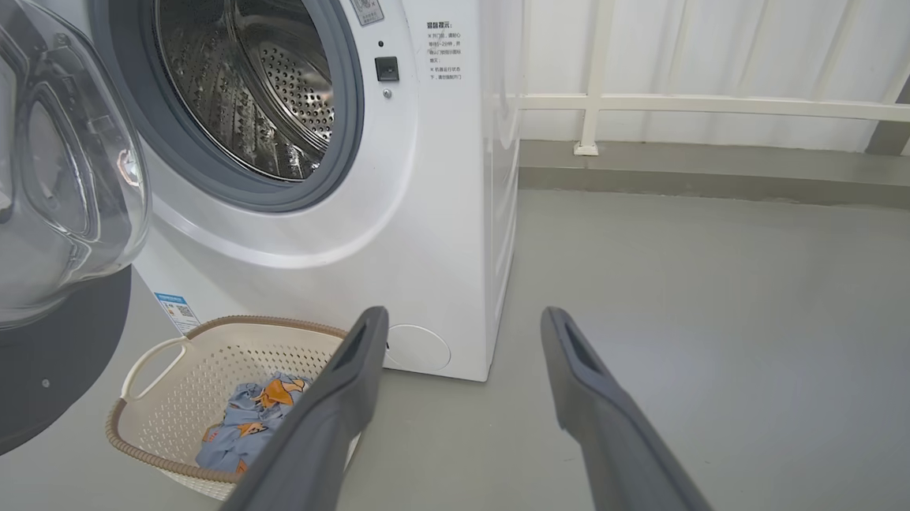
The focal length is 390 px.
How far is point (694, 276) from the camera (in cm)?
77.4
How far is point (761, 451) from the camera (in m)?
0.48
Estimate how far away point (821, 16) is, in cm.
88.2
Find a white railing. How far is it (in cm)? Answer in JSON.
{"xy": [590, 101], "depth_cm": 106.9}
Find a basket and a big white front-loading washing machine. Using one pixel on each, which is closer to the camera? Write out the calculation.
Basket: at (240, 348), depth ≈ 58.2 cm
Big white front-loading washing machine: at (376, 93), depth ≈ 37.6 cm
Comparison: 37.6 < 58.2
Answer: big white front-loading washing machine
